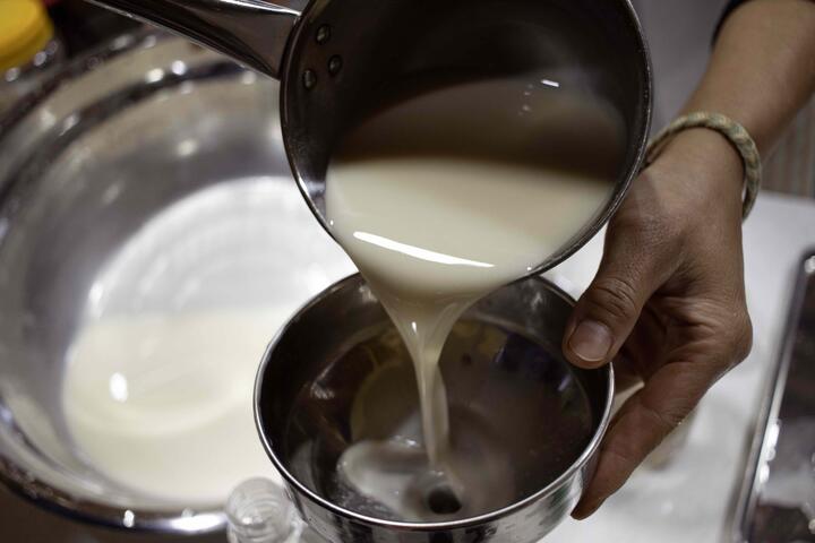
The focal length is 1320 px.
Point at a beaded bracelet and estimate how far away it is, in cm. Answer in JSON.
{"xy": [730, 136], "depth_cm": 62.8}
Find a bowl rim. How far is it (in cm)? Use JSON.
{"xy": [447, 524], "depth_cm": 49.0}
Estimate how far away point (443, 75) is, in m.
0.596
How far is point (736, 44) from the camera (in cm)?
69.1
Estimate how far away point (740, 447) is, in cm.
69.2
